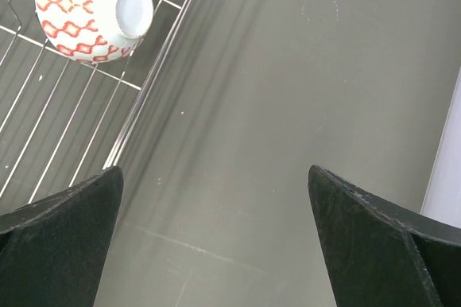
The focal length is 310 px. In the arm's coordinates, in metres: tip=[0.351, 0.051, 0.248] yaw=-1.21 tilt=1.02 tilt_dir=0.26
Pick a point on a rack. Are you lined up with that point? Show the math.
Rack: pixel (52, 118)
Spot straight below the gripper: (185, 173)
Gap right in the image ≈ -0.155 m
Gap up in the image ≈ 0.060 m
Image right, in the arm's axes = (cos(yaw), sin(yaw)) = (cos(-1.21), sin(-1.21)) = (0.353, -0.936)
Image up, in the arm's axes = (-sin(yaw), cos(yaw)) = (0.936, 0.353)
Move = gap right × image right + gap up × image up = -0.155 × (0.353, -0.936) + 0.060 × (0.936, 0.353) = (0.001, 0.166) m
Target = tip + move = (0.351, 0.051) + (0.001, 0.166) = (0.352, 0.217) m
Length of the move = √(0.001² + 0.166²) = 0.166 m
Lined up (within 0.02 m)? 0.166 ≥ 0.02, so no
